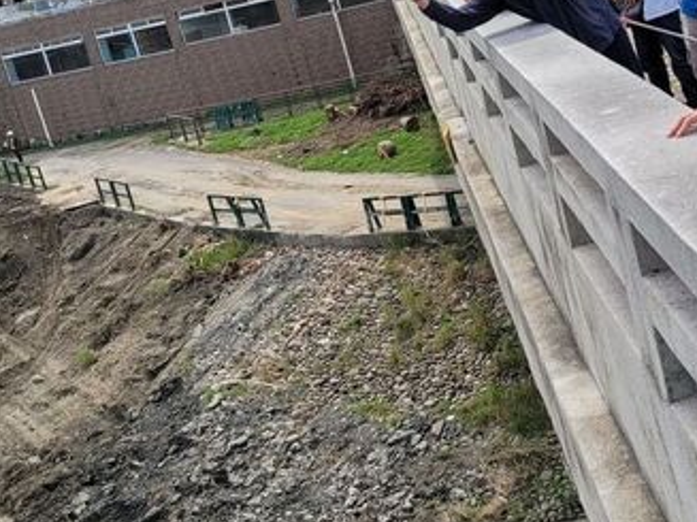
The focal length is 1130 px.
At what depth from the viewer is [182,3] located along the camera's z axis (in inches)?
1389

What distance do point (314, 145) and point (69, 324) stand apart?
6478 millimetres

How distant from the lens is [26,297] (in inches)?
1001

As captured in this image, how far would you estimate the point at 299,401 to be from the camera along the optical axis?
13.7m

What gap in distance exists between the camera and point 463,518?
10.0 meters

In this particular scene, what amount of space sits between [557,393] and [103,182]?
2463cm

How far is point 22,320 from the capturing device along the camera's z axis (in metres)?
24.3

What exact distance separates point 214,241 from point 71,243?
21.0 feet

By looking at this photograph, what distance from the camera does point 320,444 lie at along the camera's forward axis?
12.4 m

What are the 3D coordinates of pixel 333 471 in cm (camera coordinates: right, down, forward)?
(-12, 212, 1184)

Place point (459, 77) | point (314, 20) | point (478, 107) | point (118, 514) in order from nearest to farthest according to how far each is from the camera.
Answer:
point (478, 107) < point (459, 77) < point (118, 514) < point (314, 20)

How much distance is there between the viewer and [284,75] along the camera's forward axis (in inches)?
1385

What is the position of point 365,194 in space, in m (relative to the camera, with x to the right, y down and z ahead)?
(0.31, -1.16, 19.74)

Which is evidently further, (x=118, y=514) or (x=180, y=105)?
(x=180, y=105)

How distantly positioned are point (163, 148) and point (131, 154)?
1.06 meters

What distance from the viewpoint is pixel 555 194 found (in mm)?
4301

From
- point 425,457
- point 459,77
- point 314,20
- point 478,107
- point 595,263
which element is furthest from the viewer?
point 314,20

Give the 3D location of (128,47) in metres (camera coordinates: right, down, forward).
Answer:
(-6.85, -6.75, 36.10)

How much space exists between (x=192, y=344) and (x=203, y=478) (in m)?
4.26

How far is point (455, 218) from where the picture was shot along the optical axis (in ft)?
47.5

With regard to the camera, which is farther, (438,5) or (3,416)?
(3,416)

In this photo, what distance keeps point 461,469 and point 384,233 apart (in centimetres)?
558

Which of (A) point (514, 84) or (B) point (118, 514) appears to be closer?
(A) point (514, 84)
